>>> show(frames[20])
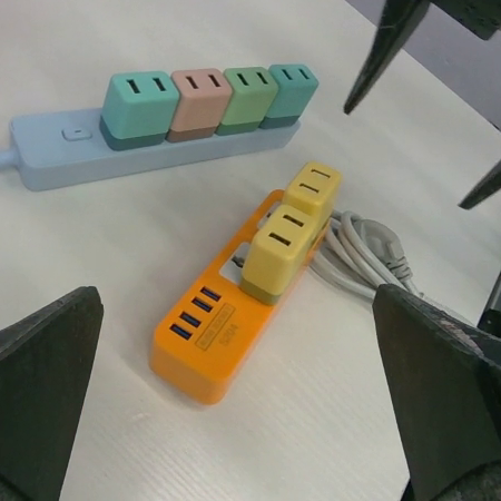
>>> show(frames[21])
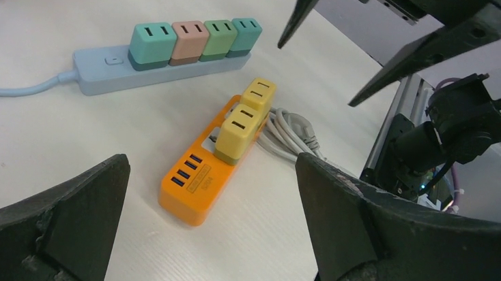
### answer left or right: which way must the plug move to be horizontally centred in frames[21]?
right

